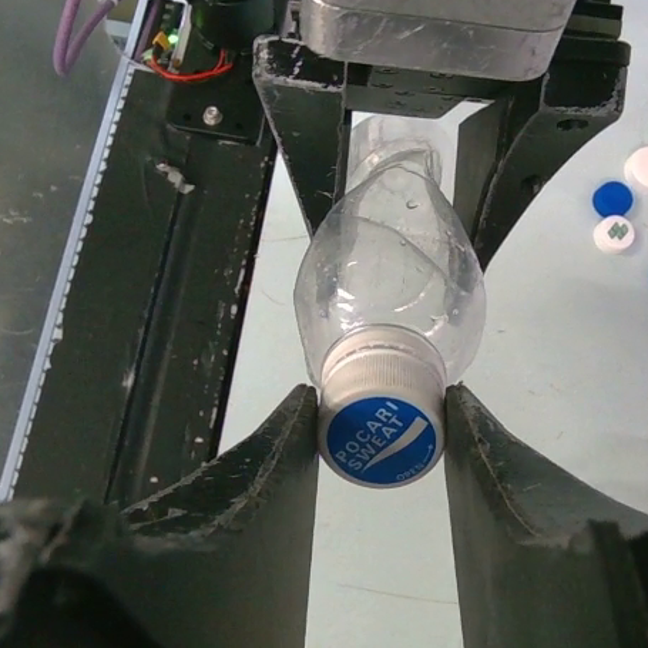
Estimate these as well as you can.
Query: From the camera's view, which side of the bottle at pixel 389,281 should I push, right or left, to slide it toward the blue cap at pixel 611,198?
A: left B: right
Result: A
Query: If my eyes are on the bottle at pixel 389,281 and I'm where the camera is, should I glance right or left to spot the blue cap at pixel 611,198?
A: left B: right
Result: B
